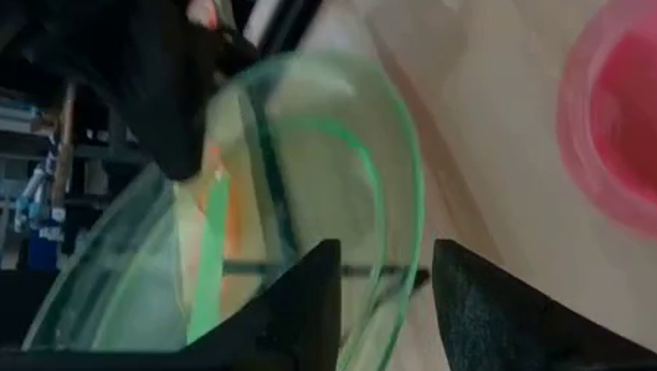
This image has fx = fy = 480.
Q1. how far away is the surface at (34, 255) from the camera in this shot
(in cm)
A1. about 431.0 centimetres

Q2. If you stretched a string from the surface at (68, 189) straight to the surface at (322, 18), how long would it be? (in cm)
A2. about 398.9 centimetres

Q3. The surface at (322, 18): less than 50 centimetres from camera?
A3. no

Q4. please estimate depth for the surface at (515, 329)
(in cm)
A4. about 6.5 centimetres

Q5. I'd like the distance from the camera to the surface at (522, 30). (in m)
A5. about 0.344 metres

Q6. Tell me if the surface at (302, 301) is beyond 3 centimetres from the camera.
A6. yes

